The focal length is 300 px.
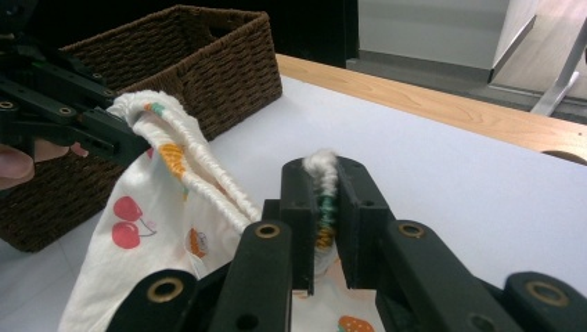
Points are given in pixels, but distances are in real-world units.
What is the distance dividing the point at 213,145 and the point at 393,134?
0.754 ft

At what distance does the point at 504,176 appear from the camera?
285mm

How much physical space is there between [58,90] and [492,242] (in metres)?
0.324

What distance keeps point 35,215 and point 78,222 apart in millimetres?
39

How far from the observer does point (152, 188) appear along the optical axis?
14.6 centimetres

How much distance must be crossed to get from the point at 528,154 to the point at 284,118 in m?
0.283

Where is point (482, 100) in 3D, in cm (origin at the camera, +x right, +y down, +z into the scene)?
(92.2, -32.2, 144.7)

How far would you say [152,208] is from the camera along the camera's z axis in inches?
5.71

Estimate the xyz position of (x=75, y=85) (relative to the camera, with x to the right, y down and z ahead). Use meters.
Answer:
(-0.127, -0.048, 0.175)

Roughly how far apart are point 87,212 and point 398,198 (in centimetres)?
33.3

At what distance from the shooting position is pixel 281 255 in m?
0.061

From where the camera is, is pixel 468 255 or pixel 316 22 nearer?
pixel 468 255

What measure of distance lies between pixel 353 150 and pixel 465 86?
152.1 centimetres

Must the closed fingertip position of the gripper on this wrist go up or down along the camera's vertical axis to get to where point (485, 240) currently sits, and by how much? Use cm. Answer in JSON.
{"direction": "down", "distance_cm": 5.1}

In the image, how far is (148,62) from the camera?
0.552 m

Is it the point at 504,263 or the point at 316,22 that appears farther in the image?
the point at 316,22

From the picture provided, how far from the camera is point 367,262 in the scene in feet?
0.254

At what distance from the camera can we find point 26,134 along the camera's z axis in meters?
0.154

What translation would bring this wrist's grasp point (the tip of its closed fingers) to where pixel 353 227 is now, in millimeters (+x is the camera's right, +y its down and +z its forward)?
(7, 7, -35)

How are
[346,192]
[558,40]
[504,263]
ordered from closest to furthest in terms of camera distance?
[346,192] < [504,263] < [558,40]

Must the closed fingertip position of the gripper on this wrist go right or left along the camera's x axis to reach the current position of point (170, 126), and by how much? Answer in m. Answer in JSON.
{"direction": "left", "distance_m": 0.073}

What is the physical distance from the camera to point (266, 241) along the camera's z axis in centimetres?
6.6

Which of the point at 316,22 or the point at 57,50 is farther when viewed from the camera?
the point at 316,22

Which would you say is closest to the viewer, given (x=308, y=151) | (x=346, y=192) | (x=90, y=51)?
(x=346, y=192)

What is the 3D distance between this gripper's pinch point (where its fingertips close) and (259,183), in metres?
0.228

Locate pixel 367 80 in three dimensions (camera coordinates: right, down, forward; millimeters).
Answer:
(126, -143, 500)

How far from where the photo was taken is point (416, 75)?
1.727m
